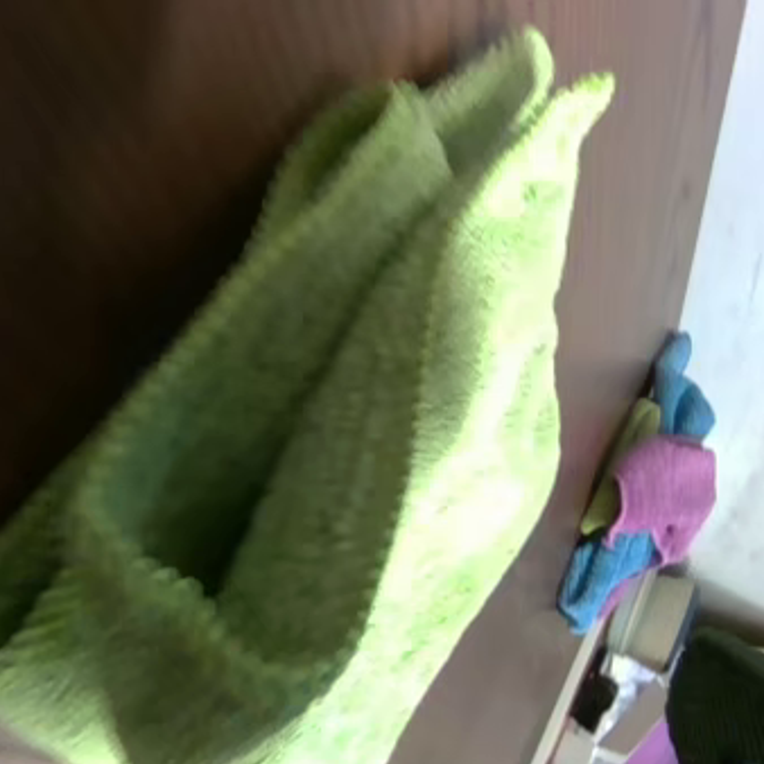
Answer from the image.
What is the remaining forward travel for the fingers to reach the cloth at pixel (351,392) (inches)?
0.6 inches
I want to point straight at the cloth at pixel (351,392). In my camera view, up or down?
up
